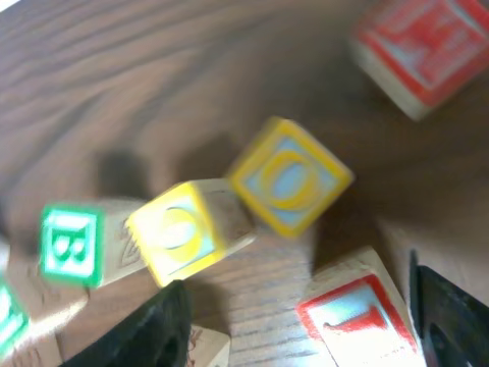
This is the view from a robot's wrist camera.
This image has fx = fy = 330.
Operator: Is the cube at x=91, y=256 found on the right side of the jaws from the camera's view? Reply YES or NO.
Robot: NO
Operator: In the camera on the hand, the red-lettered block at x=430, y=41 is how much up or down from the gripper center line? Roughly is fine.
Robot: 3 inches up
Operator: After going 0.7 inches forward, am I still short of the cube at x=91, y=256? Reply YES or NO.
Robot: YES
